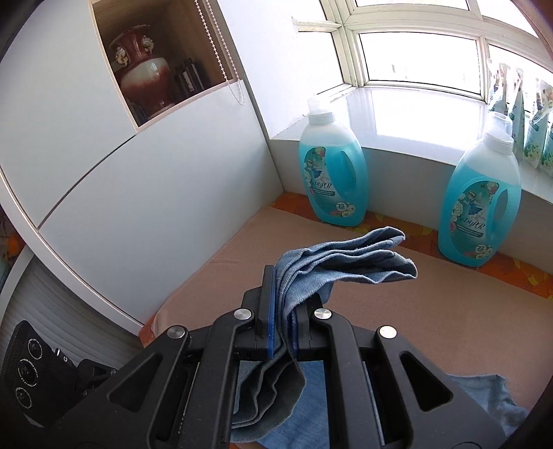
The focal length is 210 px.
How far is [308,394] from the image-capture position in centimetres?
26.0

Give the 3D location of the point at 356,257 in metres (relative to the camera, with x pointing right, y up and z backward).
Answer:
(0.043, -0.020, -0.110)

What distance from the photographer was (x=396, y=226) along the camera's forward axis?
1.545 feet

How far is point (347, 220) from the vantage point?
50.8 cm

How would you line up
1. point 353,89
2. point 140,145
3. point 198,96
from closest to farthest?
point 140,145 → point 198,96 → point 353,89

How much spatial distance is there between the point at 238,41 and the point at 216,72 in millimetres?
110

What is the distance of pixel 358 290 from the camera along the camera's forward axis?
385mm

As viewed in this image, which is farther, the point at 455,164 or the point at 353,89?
the point at 353,89

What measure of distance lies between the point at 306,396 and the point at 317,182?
1.442 feet

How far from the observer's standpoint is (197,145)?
0.464 meters

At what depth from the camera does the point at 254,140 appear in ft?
1.917

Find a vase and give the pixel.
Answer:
(142,69)

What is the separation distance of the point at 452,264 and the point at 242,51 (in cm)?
73.3

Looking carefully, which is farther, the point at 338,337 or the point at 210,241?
the point at 210,241

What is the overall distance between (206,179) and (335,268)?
468 mm

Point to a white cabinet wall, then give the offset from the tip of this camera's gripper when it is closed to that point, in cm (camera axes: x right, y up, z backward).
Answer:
[156,193], offset (-27.4, 9.8, -29.1)

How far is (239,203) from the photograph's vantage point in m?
0.612

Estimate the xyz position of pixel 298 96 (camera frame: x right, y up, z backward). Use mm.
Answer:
(72, 432, -652)

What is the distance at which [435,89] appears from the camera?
64.5 centimetres
